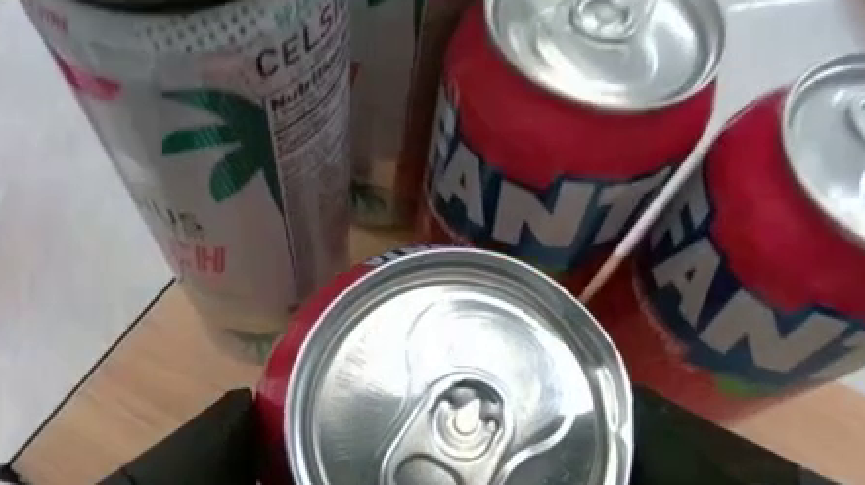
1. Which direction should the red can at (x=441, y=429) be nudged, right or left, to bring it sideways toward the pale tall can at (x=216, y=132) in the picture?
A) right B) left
B
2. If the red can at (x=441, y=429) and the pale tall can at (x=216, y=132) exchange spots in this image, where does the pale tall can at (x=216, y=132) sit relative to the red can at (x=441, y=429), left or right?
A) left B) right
B
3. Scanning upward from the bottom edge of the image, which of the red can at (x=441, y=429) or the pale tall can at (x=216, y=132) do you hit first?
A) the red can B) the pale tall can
A
